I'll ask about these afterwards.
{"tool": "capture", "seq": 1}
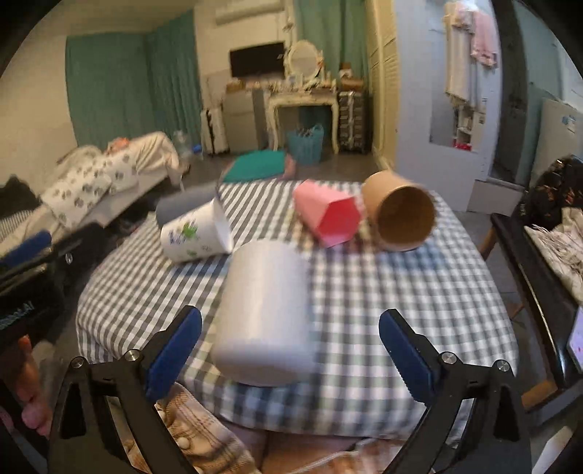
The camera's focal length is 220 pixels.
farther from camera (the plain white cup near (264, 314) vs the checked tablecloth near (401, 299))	the checked tablecloth
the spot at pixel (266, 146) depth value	268.4 centimeters
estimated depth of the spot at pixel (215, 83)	233.6 centimeters
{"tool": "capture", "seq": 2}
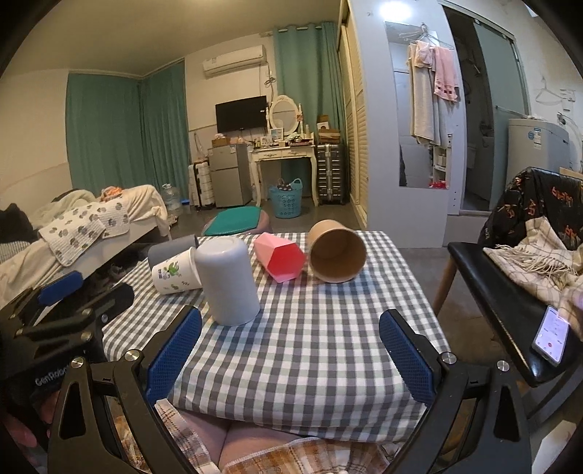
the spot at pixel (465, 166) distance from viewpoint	114.8 centimeters
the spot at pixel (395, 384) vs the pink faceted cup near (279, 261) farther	the pink faceted cup near (279, 261)
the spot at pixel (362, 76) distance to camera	103.0 centimeters
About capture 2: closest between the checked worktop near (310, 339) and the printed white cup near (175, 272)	the checked worktop
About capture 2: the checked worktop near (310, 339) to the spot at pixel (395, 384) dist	10.9 centimeters
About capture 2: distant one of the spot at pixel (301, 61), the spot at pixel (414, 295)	the spot at pixel (301, 61)
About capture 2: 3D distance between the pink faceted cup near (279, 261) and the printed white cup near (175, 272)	16.4 centimeters
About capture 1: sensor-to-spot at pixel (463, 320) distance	16.8 centimeters
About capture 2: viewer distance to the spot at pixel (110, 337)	23.3 centimeters
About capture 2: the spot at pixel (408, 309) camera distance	26.2 centimeters
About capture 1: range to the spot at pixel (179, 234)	24.5 centimeters
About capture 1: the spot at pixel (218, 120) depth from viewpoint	232.7 centimeters
